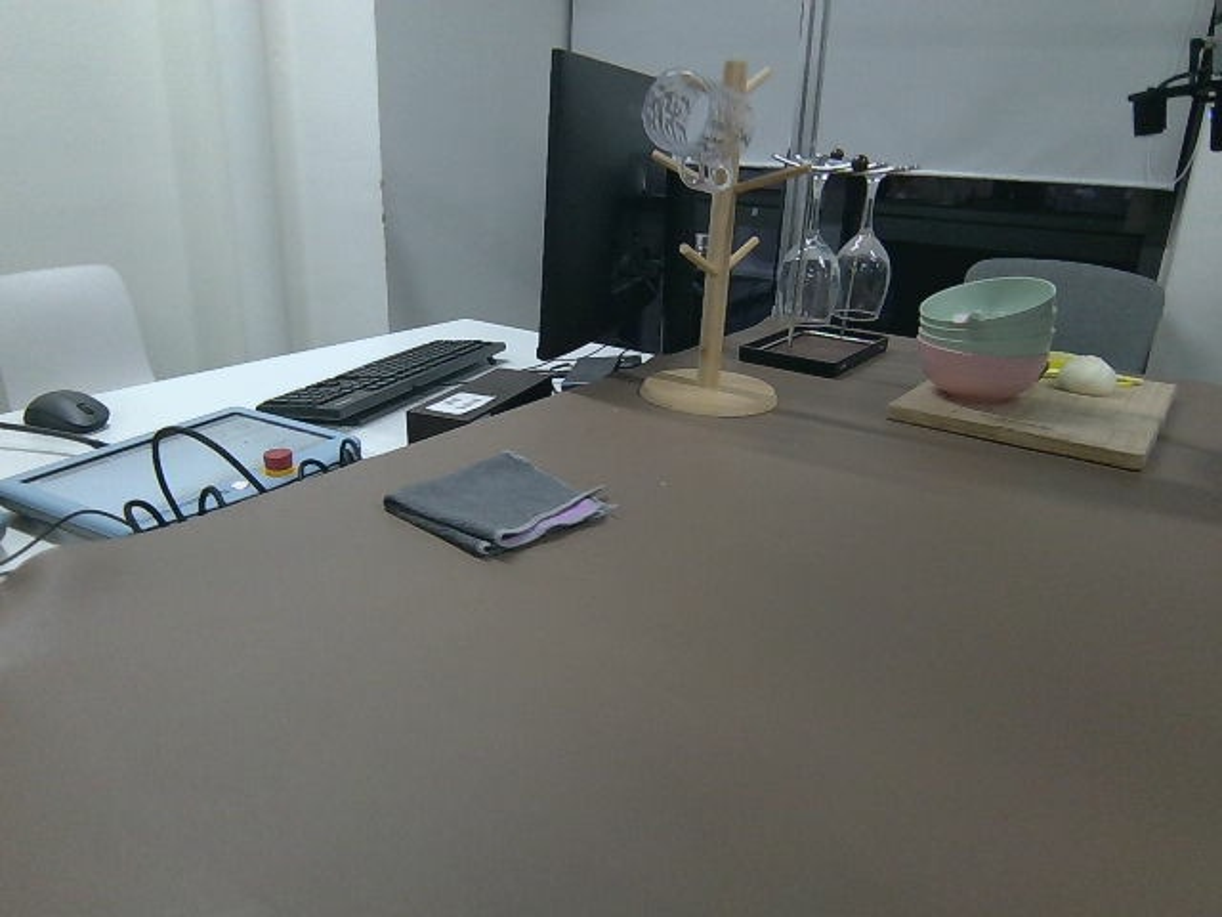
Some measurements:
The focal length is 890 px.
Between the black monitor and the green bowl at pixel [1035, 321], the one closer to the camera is the green bowl.
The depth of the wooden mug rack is ninety-six centimetres.
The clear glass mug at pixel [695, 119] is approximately ten centimetres in width.
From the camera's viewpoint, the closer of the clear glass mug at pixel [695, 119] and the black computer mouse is the clear glass mug.
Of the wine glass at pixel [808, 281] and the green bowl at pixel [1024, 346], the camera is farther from the wine glass.
